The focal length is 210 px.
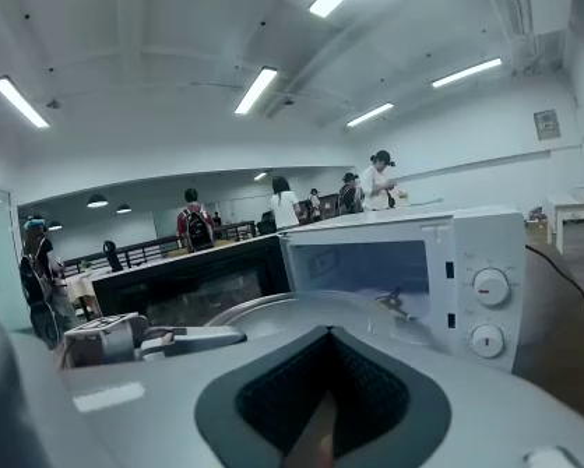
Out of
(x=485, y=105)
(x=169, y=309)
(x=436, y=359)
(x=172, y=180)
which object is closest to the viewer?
(x=436, y=359)

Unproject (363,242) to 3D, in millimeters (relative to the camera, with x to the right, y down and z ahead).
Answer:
(114, 14, 322)

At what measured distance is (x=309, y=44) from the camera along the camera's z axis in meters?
2.683

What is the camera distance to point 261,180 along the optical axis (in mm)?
5463

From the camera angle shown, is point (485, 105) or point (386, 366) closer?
point (386, 366)

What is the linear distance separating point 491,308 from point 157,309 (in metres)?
0.489

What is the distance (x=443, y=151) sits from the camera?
3769mm

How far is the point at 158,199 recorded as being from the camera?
14.793ft

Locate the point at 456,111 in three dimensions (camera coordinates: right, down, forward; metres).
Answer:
(3.456, -2.720, 3.294)

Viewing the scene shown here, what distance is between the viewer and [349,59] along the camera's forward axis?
9.651 ft

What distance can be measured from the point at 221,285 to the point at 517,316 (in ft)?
1.513

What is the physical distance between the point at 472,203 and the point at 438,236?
498.6 centimetres

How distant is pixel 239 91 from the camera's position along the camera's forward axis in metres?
3.818

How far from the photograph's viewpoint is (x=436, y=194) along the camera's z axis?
4165mm

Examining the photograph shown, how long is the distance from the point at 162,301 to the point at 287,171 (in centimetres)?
560.0

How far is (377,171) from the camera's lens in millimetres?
2456

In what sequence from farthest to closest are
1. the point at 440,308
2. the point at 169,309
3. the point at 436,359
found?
the point at 169,309
the point at 440,308
the point at 436,359

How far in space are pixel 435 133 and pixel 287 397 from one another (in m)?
5.471

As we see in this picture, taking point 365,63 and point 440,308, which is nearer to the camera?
point 440,308

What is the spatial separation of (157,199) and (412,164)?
603.9 centimetres

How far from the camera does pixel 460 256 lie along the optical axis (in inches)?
7.68

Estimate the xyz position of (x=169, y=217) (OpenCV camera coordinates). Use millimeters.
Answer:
(-2782, -359, 4626)
